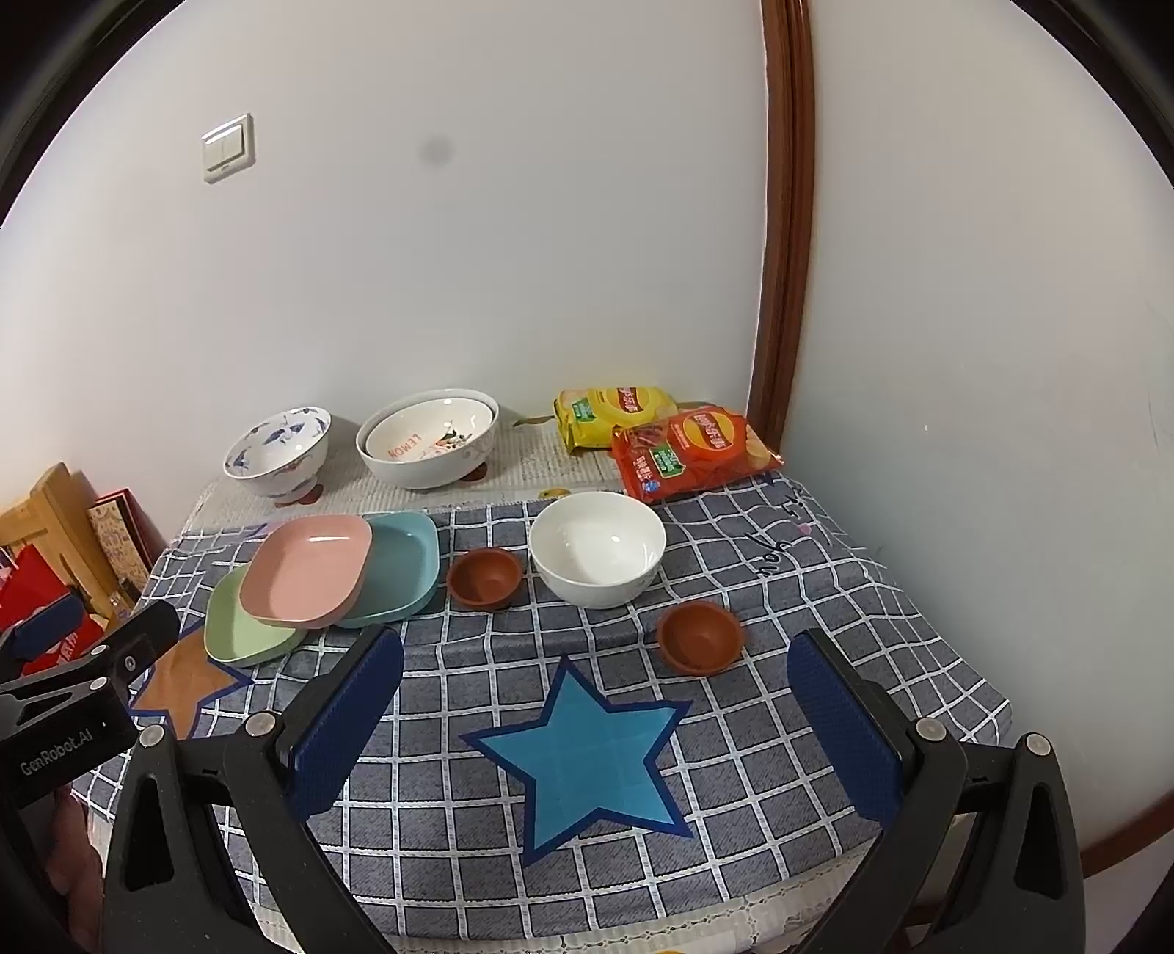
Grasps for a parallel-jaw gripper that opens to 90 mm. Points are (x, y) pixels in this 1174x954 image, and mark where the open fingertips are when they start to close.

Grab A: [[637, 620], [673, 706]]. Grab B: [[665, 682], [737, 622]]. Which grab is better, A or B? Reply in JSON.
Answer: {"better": "B", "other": "slips"}

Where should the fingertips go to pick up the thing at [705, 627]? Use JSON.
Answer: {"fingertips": [[651, 630], [744, 660]]}

